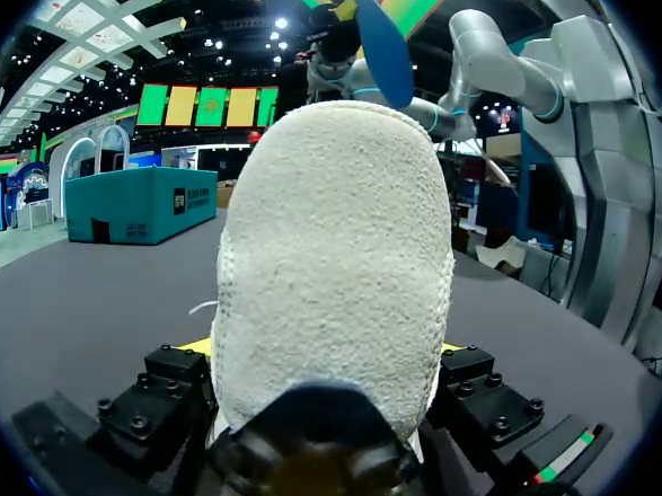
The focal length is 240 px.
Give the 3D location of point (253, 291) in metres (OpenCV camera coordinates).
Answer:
(-0.018, 0.010, 0.052)

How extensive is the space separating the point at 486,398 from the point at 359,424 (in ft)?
0.13

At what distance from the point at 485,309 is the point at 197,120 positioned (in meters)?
5.89

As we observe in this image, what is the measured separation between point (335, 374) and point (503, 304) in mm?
274

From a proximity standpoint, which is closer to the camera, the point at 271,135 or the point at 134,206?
the point at 271,135

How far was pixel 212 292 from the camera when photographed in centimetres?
21.6

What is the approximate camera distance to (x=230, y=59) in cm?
397.4

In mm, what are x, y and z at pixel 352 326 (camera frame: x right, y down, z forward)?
(5, 17, 49)

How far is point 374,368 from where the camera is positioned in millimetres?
48

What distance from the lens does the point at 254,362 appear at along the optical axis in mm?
49

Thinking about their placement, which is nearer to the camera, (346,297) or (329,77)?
(346,297)

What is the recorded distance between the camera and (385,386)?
0.156ft

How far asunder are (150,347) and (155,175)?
328mm

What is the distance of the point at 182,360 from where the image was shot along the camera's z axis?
0.06 meters

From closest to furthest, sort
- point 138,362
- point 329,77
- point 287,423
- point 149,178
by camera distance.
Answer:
point 287,423 < point 138,362 < point 149,178 < point 329,77

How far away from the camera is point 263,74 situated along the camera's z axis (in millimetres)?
4458

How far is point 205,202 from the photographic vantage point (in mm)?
582

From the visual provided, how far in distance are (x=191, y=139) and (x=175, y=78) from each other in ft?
5.57

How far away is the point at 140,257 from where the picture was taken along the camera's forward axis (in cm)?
27.9

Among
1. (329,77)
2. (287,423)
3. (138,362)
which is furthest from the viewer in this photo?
(329,77)

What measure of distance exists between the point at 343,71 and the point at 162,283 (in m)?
0.50

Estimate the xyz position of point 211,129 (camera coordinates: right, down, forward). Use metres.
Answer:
(-2.662, -2.669, 4.380)

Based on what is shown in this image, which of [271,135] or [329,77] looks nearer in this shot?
[271,135]
